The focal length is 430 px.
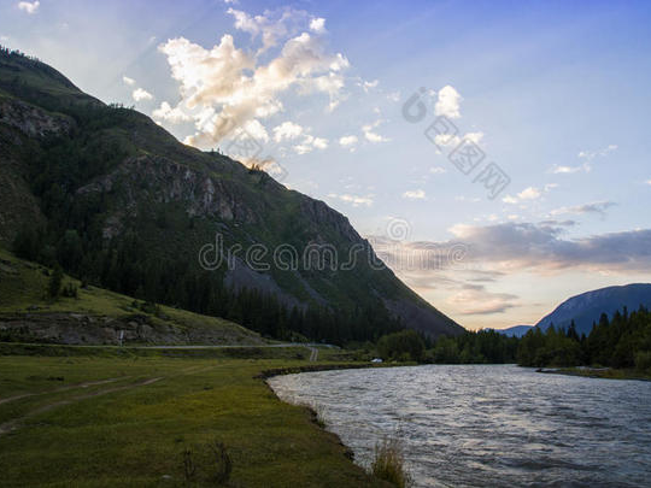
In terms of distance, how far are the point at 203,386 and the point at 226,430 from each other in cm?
2449

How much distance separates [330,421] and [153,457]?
1986 centimetres

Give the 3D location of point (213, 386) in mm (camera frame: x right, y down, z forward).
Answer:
(-12270, 15762, 47878)

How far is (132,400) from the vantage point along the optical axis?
109 feet

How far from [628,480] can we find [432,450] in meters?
10.1

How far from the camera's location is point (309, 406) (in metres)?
39.8

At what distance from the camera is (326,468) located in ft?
57.5

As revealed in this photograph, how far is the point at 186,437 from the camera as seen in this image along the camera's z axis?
21.4m

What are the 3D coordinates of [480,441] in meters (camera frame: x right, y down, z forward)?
(10.53, 13.44, 28.77)

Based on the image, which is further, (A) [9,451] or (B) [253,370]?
(B) [253,370]

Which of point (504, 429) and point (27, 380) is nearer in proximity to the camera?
point (504, 429)

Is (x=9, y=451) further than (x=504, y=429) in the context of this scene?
No

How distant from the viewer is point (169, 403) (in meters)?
33.3

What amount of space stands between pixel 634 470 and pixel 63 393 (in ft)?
130

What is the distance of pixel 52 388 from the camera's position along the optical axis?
3779cm

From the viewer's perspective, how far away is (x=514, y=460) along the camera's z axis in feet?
78.1

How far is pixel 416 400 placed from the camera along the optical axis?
51817 millimetres

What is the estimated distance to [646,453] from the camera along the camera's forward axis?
25954 millimetres

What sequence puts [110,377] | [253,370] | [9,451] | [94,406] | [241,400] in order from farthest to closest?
1. [253,370]
2. [110,377]
3. [241,400]
4. [94,406]
5. [9,451]

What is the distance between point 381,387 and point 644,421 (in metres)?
37.2

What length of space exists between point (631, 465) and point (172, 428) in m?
25.5

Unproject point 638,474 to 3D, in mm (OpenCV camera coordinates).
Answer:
(16250, 11971, 21721)

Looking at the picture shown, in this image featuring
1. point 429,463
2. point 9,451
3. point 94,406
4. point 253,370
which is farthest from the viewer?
point 253,370
